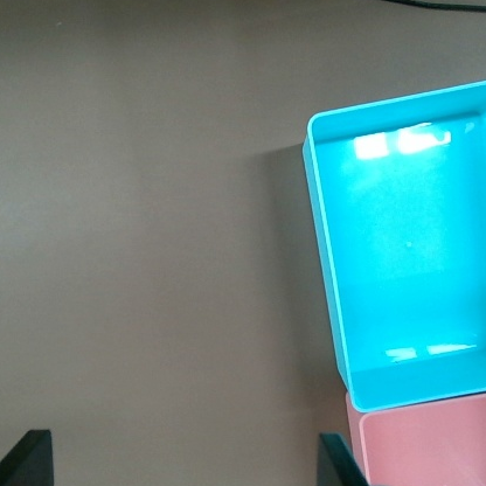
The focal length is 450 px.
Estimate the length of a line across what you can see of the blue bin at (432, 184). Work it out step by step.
Real span ~ 33.1 cm
Opposite edges: (420, 94), (468, 393)
Span in the image = sqrt((468 - 420)**2 + (393 - 94)**2) = 303 px
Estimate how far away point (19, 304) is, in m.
0.596
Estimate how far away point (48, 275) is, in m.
0.592
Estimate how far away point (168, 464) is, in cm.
61.3
